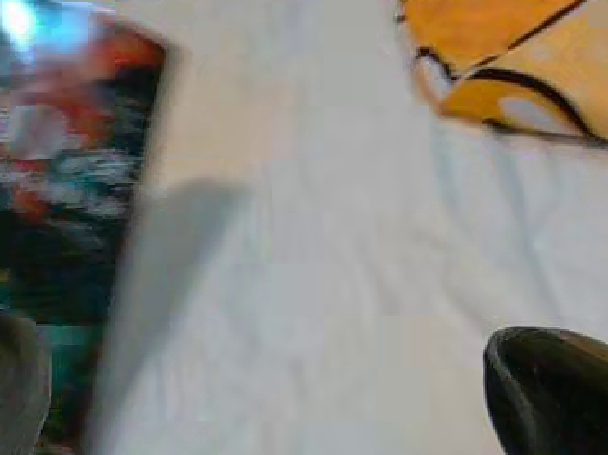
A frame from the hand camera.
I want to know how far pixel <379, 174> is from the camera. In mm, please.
367 millimeters
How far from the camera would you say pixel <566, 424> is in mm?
84 millimeters
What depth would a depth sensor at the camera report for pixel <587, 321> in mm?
275 millimeters
